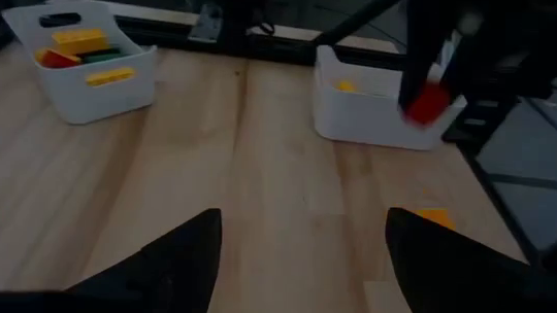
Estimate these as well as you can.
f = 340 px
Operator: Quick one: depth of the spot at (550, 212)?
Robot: 170.0 centimetres
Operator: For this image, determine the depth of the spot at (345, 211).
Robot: 37.5 centimetres
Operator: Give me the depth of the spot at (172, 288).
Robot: 6.8 centimetres
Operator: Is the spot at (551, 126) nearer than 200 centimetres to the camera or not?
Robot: no
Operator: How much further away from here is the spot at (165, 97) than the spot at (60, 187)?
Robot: 14.9 centimetres
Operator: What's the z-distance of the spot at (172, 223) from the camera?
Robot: 33.0 centimetres
